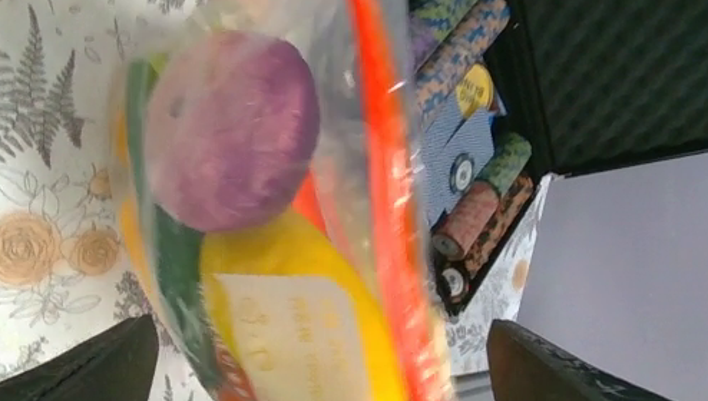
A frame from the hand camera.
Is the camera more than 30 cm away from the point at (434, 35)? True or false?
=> true
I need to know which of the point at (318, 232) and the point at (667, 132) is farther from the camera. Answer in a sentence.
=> Checking the point at (318, 232) against the point at (667, 132), the farther from the camera turns out to be the point at (667, 132).
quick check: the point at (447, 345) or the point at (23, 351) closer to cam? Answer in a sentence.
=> Measured from the camera, the closer of the point at (447, 345) and the point at (23, 351) is the point at (23, 351).
